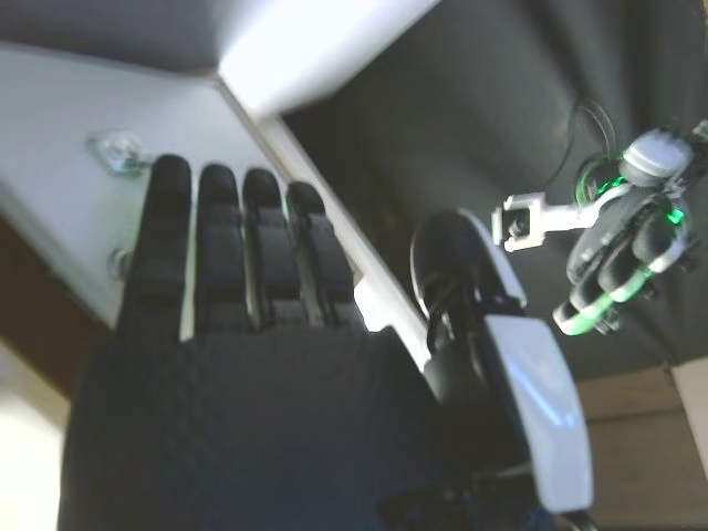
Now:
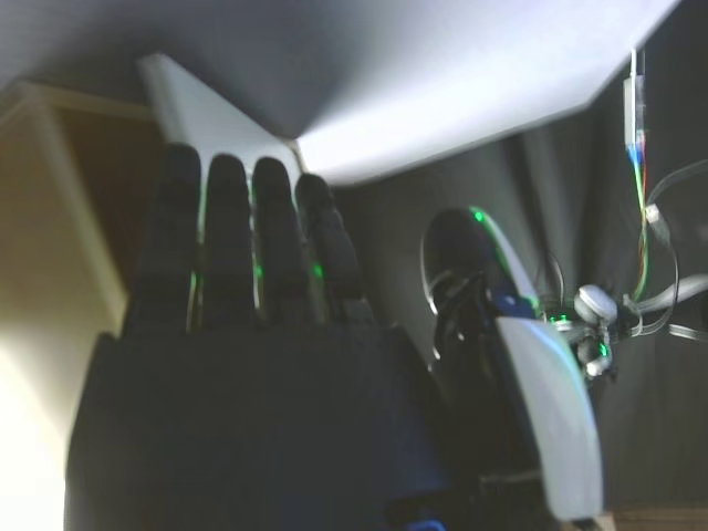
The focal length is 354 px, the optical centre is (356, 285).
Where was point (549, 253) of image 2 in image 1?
[588, 97]
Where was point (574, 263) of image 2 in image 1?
[625, 98]
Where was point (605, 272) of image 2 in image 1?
[666, 97]
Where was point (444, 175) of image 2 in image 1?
[433, 45]
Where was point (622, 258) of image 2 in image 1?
[685, 72]
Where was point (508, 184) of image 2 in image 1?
[515, 26]
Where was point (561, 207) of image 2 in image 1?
[591, 32]
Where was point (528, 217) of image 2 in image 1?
[551, 60]
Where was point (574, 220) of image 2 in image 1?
[612, 43]
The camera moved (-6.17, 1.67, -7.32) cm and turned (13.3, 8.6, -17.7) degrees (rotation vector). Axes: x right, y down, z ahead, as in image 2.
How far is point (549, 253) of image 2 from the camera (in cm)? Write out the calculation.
In image 1: (588, 97)
Lens distortion: too large to triangulate
Depth by eye ≈ 92.0 cm
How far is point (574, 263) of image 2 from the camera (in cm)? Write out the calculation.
In image 1: (625, 98)
Lens distortion: too large to triangulate
Depth by eye ≈ 91.6 cm
